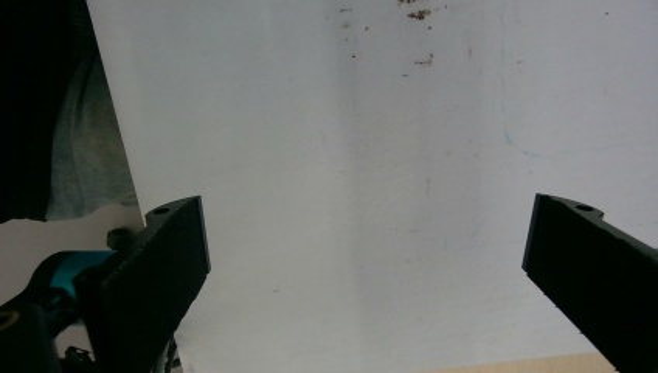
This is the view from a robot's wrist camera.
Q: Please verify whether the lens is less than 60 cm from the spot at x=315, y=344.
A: yes
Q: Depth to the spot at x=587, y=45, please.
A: about 25.3 cm
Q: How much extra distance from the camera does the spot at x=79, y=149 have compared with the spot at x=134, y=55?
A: about 11.0 cm
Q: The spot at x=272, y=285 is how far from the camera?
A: about 29.2 cm
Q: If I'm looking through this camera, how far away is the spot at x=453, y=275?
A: about 29.4 cm
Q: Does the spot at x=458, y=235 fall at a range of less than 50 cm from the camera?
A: yes
